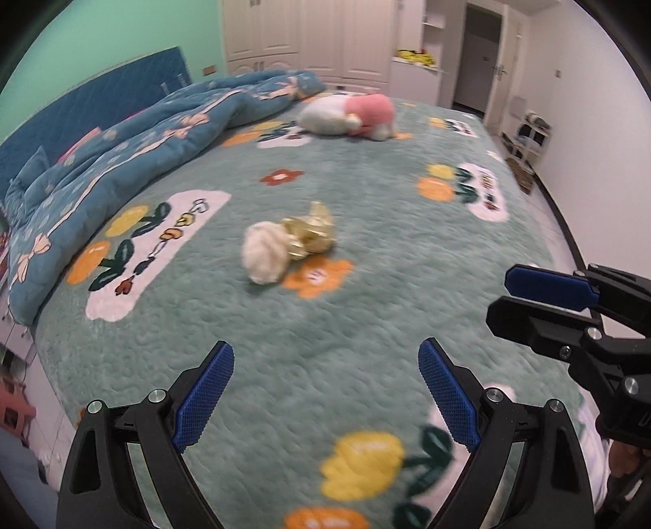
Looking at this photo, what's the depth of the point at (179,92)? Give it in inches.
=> 38.3
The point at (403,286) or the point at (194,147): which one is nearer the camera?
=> point at (403,286)
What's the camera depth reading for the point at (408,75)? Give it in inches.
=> 54.6
